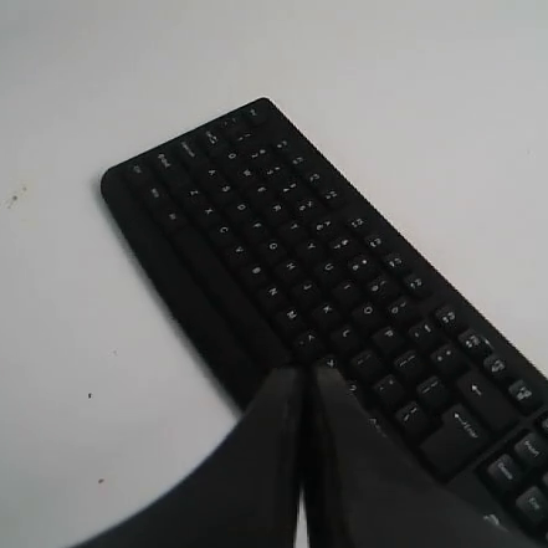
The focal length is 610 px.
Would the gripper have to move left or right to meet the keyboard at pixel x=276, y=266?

Left

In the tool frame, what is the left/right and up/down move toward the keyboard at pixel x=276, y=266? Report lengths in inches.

0.4 in left; 2.1 in down

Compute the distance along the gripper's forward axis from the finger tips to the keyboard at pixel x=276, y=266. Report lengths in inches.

10.0 in

